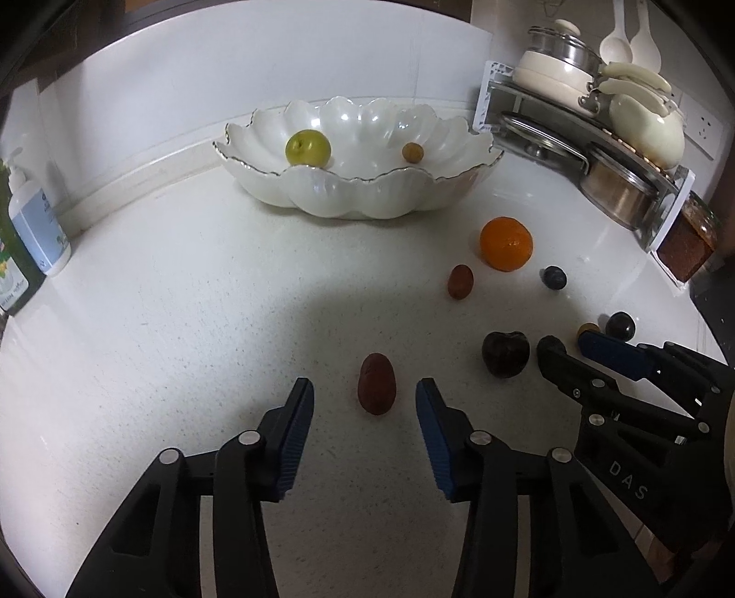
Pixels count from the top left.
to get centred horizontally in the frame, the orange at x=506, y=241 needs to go left.
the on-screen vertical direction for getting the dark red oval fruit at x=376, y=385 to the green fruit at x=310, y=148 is up
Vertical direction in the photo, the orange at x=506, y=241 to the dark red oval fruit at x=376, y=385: down.
